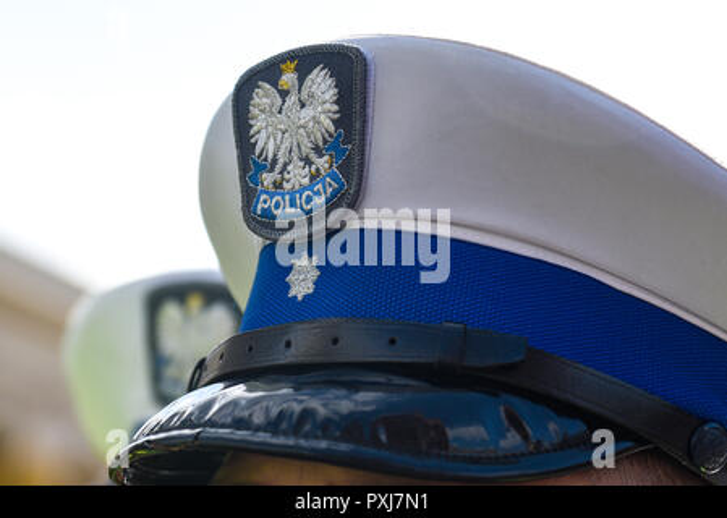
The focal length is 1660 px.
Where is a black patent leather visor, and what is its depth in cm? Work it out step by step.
Location: (363, 426)
Endpoints: (140, 431), (635, 445)
Apparent span = √((635 - 140)² + (445 - 431)²) = 495 px
True span ≈ 16.6 cm
Depth = focal length · true span / apparent span = 1660 · 16.6 / 495 = 55.7 cm
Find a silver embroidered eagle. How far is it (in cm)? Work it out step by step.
Location: (293, 127)
Endpoints: (282, 188), (297, 60)
Apparent span = √((297 - 282)² + (188 - 60)²) = 129 px
True span ≈ 4.9 cm
Depth = focal length · true span / apparent span = 1660 · 4.9 / 129 = 63.1 cm
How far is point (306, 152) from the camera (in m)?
0.62
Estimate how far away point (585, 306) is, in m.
0.59
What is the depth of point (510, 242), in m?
0.60
